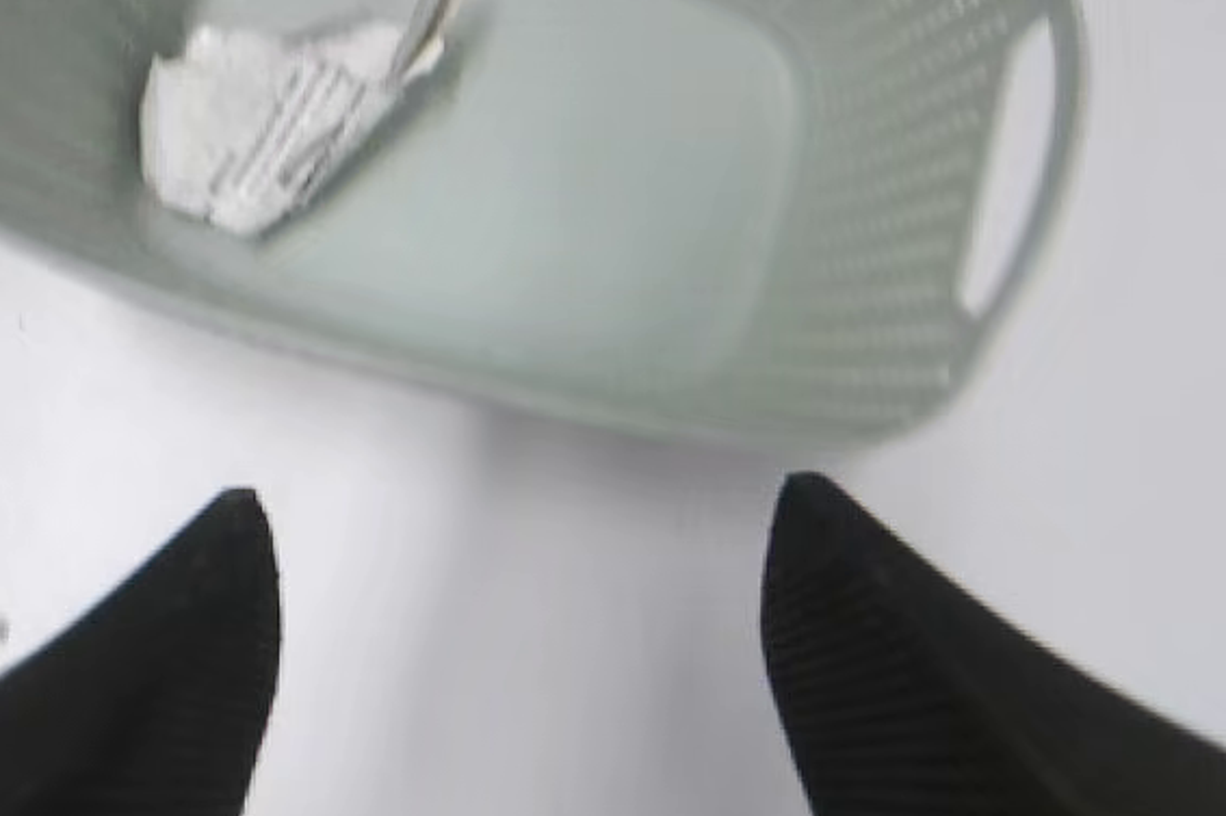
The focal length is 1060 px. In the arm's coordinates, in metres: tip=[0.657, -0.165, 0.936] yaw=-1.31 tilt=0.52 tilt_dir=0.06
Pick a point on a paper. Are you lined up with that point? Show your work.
Paper: at (282, 102)
Where the gripper would land: (449, 489)
Offset right in the picture ≈ -0.042 m
Offset up in the picture ≈ 0.098 m
Picture right, in the arm's axes = (cos(yaw), sin(yaw)) = (cos(-1.31), sin(-1.31)) = (0.258, -0.966)
Picture up, in the arm's axes = (-sin(yaw), cos(yaw)) = (0.966, 0.258)
Move = offset right · picture right + offset up · picture up = -0.042 · (0.258, -0.966) + 0.098 · (0.966, 0.258) = (0.084, 0.066) m
New position = tip + move = (0.657, -0.165) + (0.084, 0.066) = (0.741, -0.099) m
Length of the move = √(0.084² + 0.066²) = 0.107 m
Lined up (within 0.02 m)? 0.107 ≥ 0.02, so no
